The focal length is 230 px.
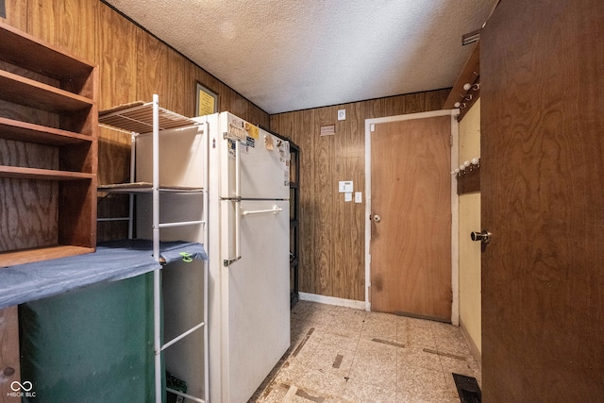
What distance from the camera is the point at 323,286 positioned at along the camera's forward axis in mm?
2674

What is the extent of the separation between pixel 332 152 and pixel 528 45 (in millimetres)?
1916

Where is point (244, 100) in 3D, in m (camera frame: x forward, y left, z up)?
(2.44, 0.62, 1.09)

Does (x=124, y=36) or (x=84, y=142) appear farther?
(x=124, y=36)

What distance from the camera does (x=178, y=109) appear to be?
1.70 m

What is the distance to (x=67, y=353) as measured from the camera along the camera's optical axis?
0.70 metres

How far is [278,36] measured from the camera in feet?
4.97

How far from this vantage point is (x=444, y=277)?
7.27ft

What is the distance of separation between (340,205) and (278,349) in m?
1.54

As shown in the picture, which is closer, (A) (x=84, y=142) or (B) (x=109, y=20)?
(A) (x=84, y=142)

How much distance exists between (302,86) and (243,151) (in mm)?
1292

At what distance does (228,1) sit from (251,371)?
2.10 m

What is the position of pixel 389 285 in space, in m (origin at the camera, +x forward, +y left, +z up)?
(2.40, -0.93, -0.89)

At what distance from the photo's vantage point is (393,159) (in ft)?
7.79

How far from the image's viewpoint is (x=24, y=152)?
1.01 meters

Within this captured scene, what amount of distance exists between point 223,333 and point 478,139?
210 centimetres

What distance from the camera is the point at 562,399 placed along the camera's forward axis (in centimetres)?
63

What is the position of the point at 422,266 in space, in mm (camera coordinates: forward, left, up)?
(2289, -1219, -660)

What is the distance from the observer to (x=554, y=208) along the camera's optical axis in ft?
2.16

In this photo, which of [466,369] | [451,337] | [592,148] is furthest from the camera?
[451,337]

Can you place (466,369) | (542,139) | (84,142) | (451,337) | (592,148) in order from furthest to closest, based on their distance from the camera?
(451,337)
(466,369)
(84,142)
(542,139)
(592,148)

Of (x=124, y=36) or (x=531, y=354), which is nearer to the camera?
(x=531, y=354)

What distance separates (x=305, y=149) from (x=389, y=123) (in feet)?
3.18
